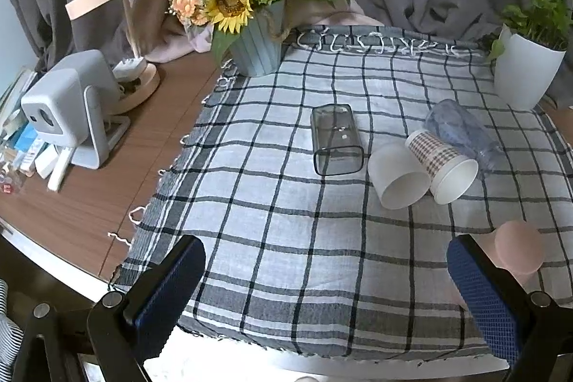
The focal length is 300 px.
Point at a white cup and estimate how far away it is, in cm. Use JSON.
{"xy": [400, 179], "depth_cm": 32.7}
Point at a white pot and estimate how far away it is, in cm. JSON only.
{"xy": [526, 68], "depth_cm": 43.7}
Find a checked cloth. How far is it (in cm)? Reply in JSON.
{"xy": [311, 268], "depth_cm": 31.6}
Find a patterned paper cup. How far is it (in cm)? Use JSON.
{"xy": [450, 170], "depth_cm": 32.6}
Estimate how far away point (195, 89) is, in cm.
57.9
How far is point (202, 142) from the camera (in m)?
0.460
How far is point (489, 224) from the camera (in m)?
0.340
